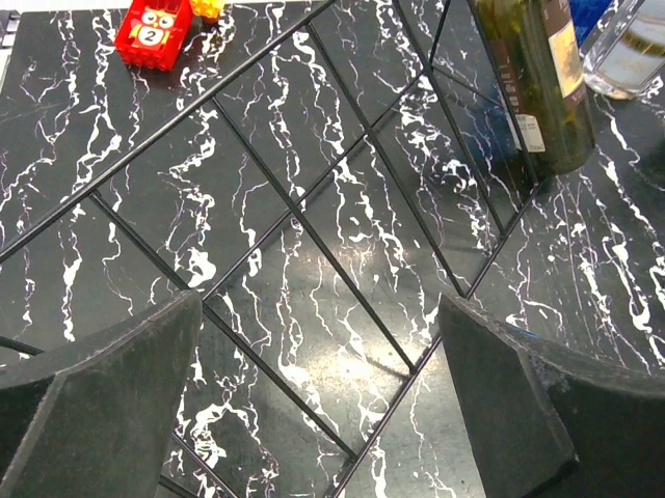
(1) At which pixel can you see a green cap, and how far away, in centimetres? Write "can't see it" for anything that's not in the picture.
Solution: can't see it
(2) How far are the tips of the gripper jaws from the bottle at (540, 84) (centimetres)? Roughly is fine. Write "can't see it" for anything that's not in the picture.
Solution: 35cm
